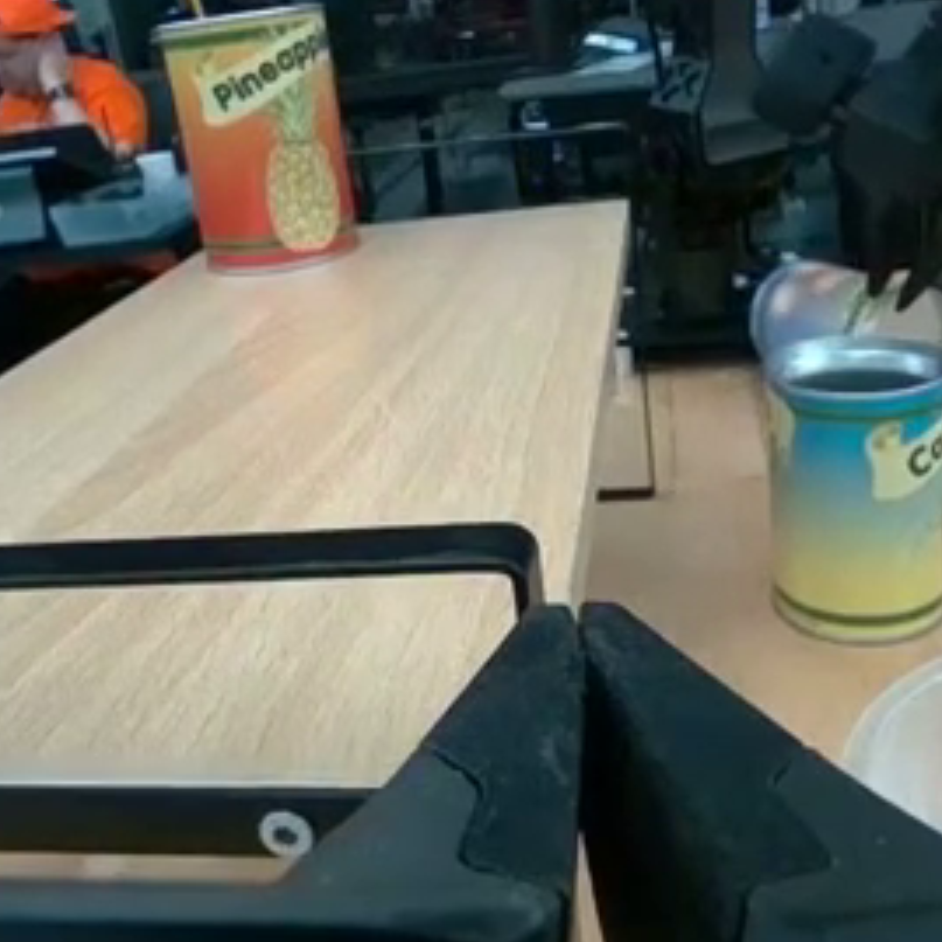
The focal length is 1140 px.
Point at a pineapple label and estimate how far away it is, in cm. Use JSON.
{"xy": [264, 141], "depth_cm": 44.9}
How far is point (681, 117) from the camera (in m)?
0.678
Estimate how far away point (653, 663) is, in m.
0.090
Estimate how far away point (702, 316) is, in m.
0.739
